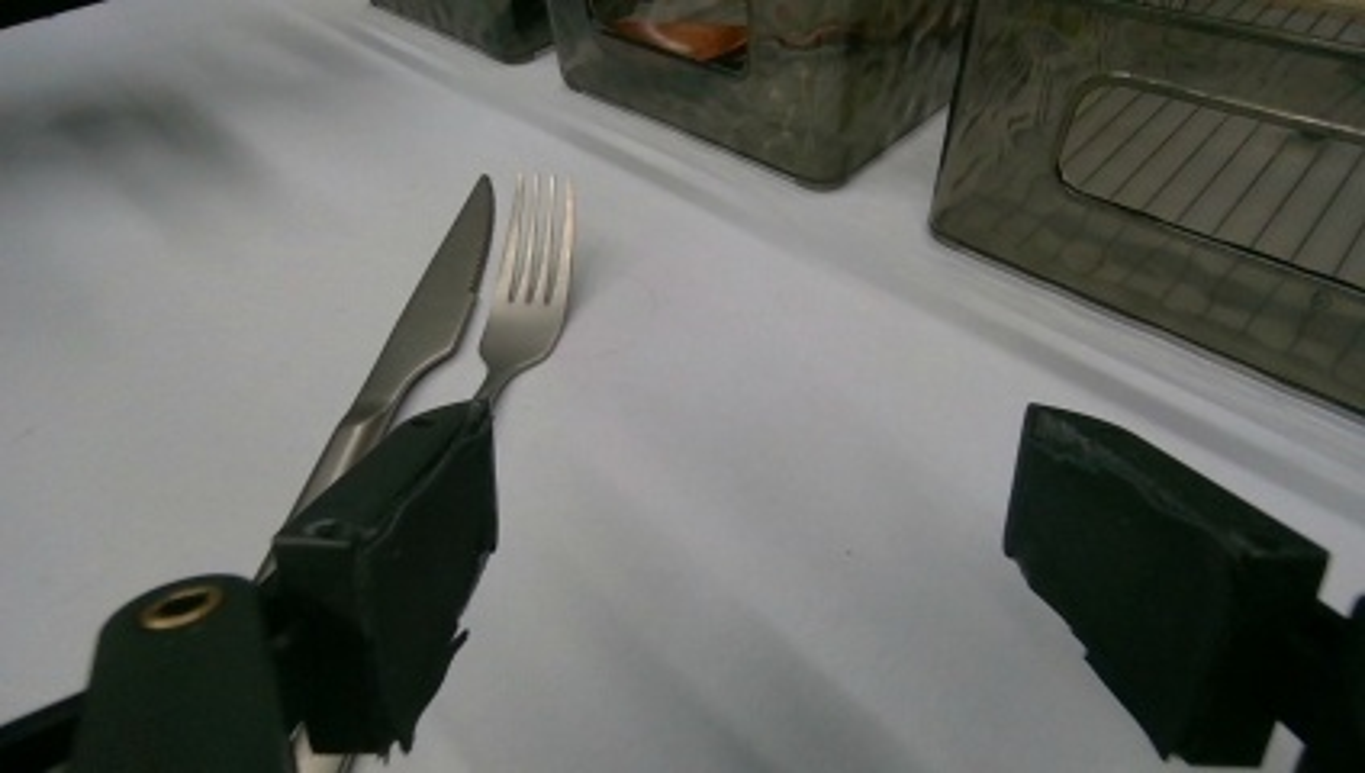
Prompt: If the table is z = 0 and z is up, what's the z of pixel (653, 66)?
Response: 2.3 centimetres

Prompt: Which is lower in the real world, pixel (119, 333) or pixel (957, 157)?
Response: pixel (119, 333)

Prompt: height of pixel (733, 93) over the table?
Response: 2.3 centimetres

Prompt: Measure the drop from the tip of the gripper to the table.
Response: 4.8 centimetres

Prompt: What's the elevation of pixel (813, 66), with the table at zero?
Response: 3.9 centimetres

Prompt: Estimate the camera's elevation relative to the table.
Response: 13.7 centimetres

